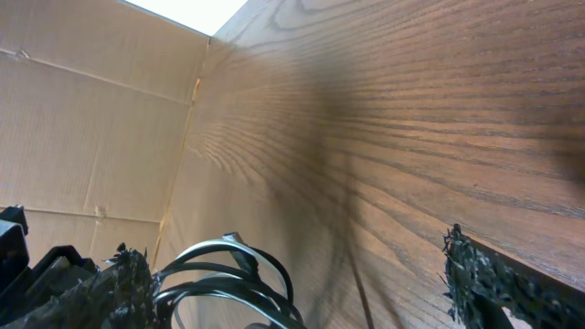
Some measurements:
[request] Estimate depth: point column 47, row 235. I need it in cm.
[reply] ~81.0 cm
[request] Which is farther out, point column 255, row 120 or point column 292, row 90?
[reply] Point column 255, row 120
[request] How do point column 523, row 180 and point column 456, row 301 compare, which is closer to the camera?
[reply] Point column 456, row 301
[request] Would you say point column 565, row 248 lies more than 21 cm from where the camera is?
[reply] No
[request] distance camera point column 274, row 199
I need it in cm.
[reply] ~33.2 cm
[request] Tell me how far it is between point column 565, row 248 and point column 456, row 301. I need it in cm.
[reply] ~6.3 cm
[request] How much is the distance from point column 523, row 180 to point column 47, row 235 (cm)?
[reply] ~104.5 cm
